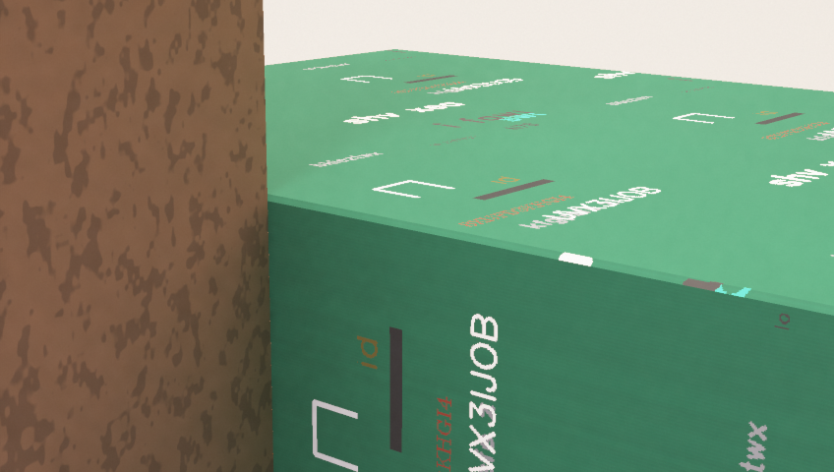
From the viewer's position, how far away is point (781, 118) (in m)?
0.269

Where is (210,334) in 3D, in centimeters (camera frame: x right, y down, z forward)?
(-2.8, 1.3, 18.5)

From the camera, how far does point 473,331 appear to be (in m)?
0.179

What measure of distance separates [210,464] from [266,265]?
0.030 meters

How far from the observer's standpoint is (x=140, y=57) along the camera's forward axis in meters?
0.162

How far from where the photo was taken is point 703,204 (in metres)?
0.195

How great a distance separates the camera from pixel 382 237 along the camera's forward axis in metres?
0.186

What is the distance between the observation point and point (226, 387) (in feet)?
0.627

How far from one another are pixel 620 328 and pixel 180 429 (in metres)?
0.058

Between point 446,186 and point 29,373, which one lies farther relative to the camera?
point 446,186

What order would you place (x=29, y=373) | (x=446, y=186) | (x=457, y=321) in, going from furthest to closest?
(x=446, y=186) > (x=457, y=321) > (x=29, y=373)

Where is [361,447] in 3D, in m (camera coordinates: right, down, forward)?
(-0.008, 0.030, 0.196)

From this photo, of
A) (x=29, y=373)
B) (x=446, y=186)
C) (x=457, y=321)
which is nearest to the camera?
(x=29, y=373)

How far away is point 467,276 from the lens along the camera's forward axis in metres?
0.178

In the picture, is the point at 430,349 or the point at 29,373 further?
the point at 430,349

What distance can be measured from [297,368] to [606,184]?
5.3cm

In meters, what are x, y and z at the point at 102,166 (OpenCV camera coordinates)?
(-0.035, -0.008, 0.156)

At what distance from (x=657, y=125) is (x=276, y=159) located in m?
0.077

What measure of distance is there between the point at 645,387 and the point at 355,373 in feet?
0.154

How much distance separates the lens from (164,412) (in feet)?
0.572

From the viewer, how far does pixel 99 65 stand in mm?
153

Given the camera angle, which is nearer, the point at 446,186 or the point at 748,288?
the point at 748,288

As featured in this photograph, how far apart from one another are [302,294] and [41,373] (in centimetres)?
5.6
